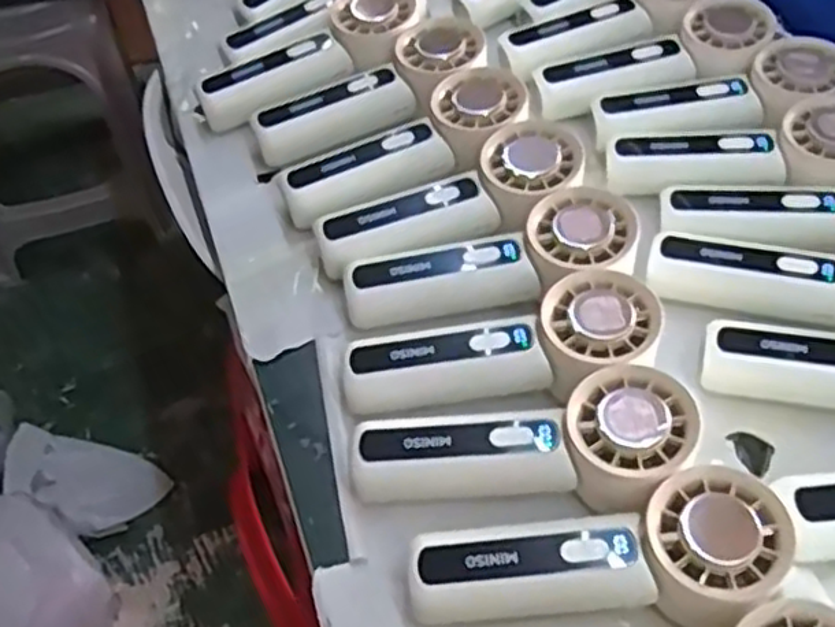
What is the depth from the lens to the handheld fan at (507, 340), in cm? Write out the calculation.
Edges: (346, 405), (661, 308)
Actual size across the view ≈ 16.0 cm
Apparent size = √((661 - 346)² + (405 - 308)²) = 330 px
Focal length ≈ 860 px
Depth = focal length · actual size / apparent size = 860 · 16.0 / 330 = 41.7 cm
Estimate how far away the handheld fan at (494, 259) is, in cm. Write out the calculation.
Edges: (346, 303), (638, 220)
Actual size across the view ≈ 16.0 cm
Apparent size = √((638 - 346)² + (303 - 220)²) = 304 px
Depth = focal length · actual size / apparent size = 860 · 16.0 / 304 = 45.3 cm
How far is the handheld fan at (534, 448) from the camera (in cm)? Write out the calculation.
Edges: (354, 437), (699, 437)
Actual size across the view ≈ 15.5 cm
Apparent size = 699 - 354 = 345 px
Depth = focal length · actual size / apparent size = 860 · 15.5 / 345 = 38.6 cm
